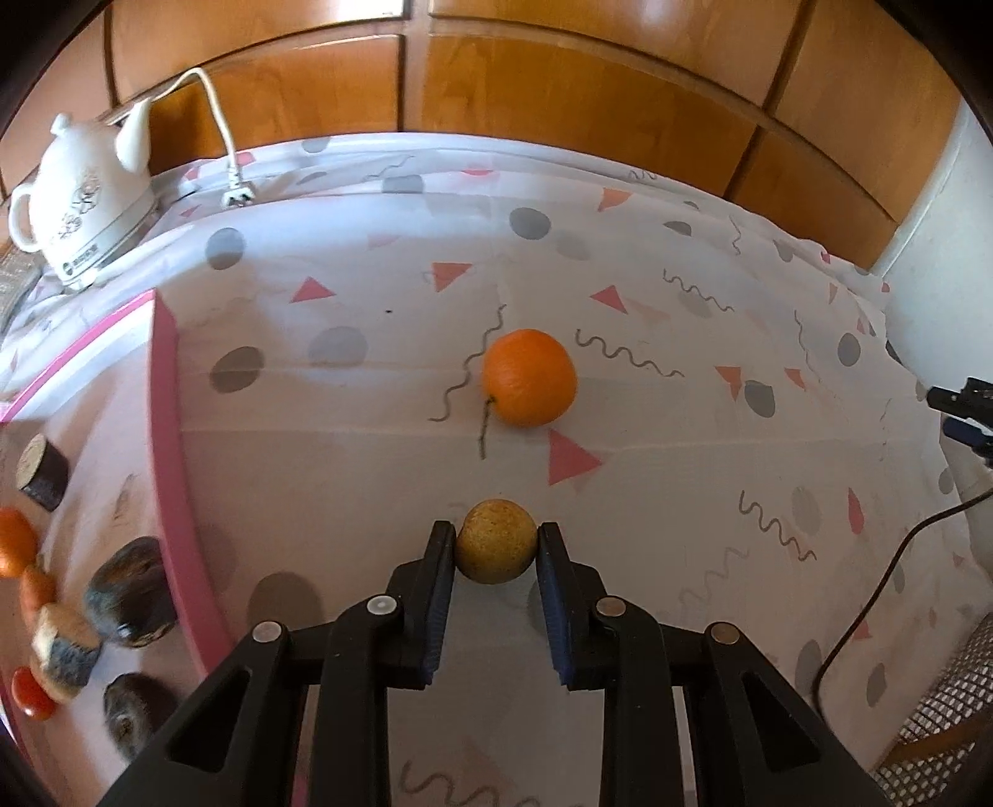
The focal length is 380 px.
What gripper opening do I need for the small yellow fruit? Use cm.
2.4
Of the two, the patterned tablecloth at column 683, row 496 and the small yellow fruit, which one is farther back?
patterned tablecloth
